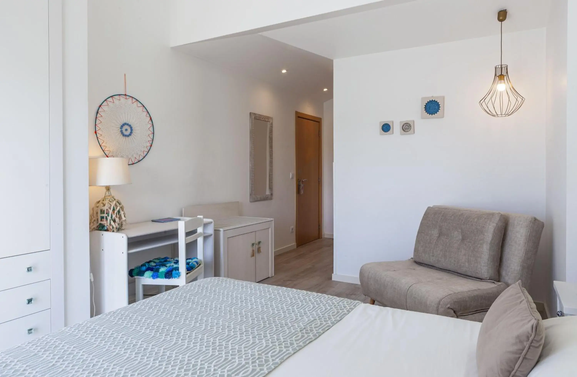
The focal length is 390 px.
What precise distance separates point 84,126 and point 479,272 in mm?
2681

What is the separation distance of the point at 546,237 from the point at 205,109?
326cm

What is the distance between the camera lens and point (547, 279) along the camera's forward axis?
2967mm

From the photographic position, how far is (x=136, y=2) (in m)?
3.29

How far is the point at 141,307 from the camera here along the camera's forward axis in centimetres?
155

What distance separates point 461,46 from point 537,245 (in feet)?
5.87

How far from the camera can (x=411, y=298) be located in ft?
7.92

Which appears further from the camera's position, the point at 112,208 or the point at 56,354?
the point at 112,208

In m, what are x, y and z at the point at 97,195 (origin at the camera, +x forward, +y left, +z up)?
(2.97, 1.47, -0.05)

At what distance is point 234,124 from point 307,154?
6.31 ft

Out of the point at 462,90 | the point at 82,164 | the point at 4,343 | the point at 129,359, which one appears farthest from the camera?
the point at 462,90

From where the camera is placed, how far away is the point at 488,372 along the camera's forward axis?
36.9 inches

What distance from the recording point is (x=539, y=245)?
2.80 meters

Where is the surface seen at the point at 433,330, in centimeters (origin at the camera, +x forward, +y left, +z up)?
(134, -50, -49)

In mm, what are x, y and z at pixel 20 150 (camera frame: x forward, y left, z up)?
(2061, 1427, 203)

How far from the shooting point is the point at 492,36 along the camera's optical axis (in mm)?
3193

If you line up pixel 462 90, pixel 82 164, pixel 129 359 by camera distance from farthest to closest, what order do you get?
pixel 462 90 > pixel 82 164 > pixel 129 359

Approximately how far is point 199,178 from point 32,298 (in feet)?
6.64

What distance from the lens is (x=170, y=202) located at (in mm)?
3617

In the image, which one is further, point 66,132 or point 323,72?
point 323,72

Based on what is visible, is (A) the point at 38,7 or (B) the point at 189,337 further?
(A) the point at 38,7

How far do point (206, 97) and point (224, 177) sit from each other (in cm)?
89

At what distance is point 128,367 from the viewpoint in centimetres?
105
